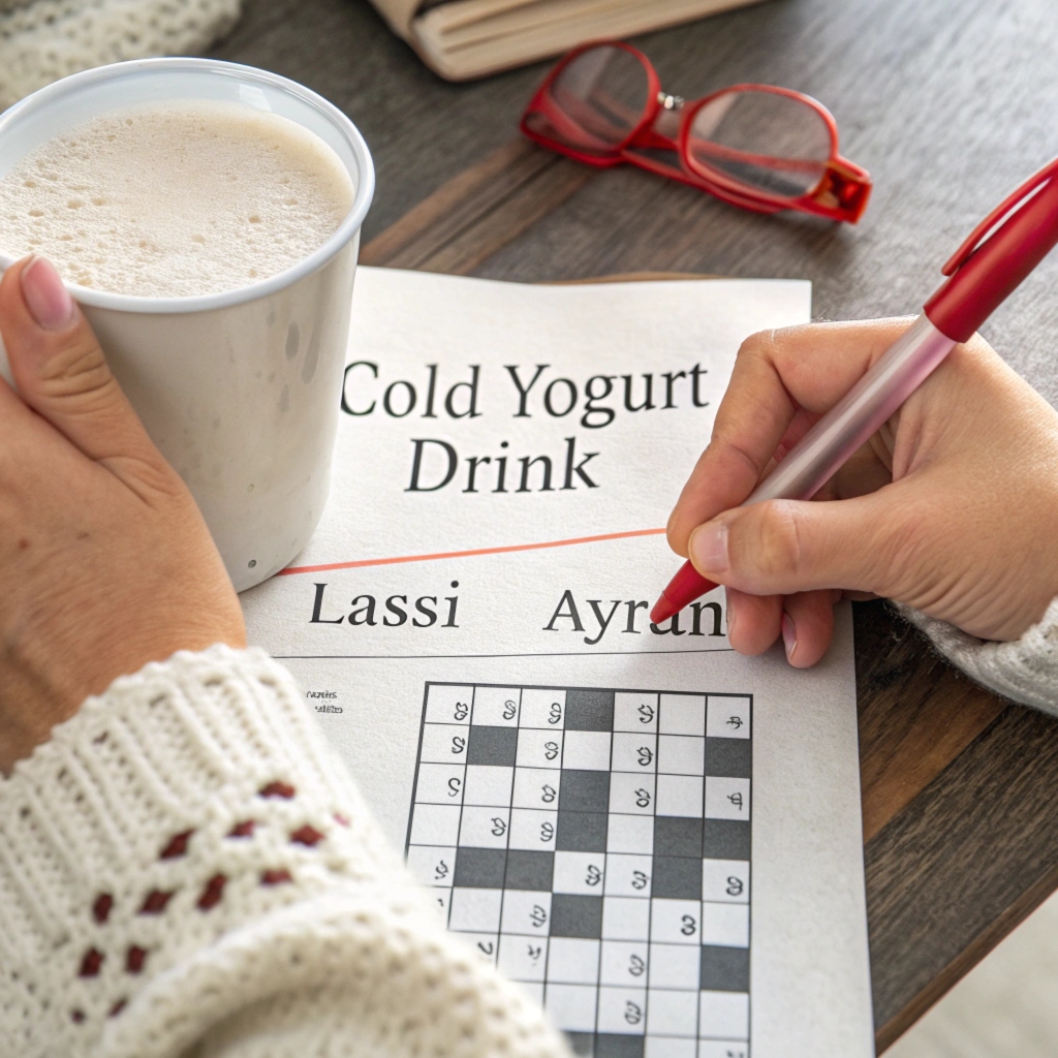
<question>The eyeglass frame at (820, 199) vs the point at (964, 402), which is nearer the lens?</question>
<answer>point at (964, 402)</answer>
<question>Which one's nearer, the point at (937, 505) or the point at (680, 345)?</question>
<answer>point at (937, 505)</answer>
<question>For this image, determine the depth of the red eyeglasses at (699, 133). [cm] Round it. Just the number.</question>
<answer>62</answer>
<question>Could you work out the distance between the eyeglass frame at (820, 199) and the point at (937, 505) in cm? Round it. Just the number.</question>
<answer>18</answer>
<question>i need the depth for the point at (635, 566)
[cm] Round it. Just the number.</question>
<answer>51</answer>
